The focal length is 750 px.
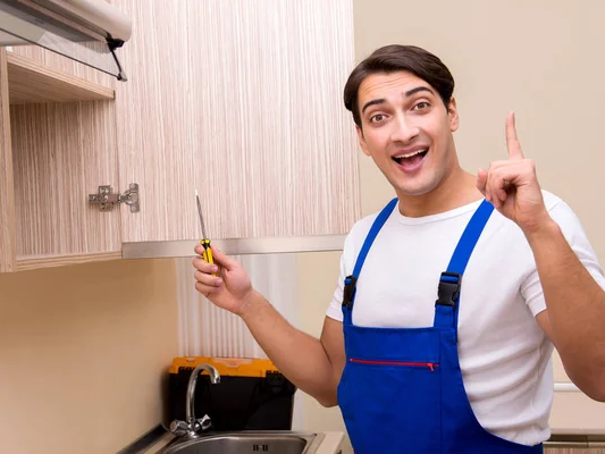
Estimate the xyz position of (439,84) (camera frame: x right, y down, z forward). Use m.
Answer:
(0.27, -0.28, 1.50)

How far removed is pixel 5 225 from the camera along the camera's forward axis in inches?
52.1

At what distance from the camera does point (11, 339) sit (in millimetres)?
1786

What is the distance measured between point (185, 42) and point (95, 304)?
833 mm

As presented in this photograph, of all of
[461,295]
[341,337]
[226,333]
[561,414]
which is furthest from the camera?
[226,333]

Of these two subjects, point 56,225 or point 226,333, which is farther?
point 226,333

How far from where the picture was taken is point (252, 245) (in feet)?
5.77

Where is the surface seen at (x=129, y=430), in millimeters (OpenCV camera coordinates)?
(-535, 631, 2339)

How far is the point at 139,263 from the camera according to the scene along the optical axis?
2478 mm

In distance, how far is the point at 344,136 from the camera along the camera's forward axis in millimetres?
1726

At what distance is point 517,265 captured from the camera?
1.33 meters

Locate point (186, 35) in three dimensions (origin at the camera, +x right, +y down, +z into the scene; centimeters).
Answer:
(-27, -45, 178)

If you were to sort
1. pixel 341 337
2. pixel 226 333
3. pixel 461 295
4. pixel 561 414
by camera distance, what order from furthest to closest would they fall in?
pixel 226 333 → pixel 561 414 → pixel 341 337 → pixel 461 295

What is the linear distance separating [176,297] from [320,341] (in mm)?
1105

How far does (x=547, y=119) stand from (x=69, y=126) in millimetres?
1626

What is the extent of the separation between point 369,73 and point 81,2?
626 mm

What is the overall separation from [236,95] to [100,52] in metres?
0.50

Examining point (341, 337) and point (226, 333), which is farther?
point (226, 333)

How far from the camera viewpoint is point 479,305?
54.1 inches

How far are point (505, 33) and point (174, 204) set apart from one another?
1472 millimetres

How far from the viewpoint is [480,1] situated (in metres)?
2.67

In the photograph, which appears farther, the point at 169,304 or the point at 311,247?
the point at 169,304

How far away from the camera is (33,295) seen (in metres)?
1.88
